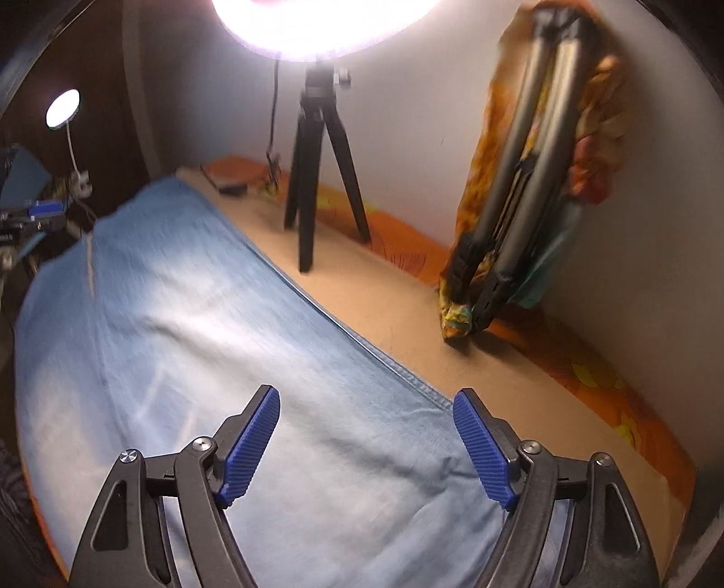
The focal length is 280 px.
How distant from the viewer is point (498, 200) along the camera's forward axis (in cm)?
20.3

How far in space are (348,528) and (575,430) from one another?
20.6cm

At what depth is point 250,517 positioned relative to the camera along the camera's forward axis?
14.0cm

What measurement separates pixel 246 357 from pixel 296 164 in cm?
19.8

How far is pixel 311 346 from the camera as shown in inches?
8.78

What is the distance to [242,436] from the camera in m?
0.08

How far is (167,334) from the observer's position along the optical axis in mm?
226

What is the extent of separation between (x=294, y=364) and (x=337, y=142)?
0.21 m

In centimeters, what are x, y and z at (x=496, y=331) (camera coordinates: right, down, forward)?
(13.3, 2.1, 25.5)

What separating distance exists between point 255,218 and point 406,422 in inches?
12.12

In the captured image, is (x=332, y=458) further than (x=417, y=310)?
No

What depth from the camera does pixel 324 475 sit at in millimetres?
162

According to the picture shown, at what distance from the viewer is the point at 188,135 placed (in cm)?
55.7

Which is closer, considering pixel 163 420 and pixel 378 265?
pixel 163 420

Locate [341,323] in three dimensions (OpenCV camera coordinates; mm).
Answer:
(-18, 11, 239)

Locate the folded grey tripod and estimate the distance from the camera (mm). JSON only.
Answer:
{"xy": [525, 162], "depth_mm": 166}

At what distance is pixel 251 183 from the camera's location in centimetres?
41.0

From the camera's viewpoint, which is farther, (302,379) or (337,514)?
(302,379)
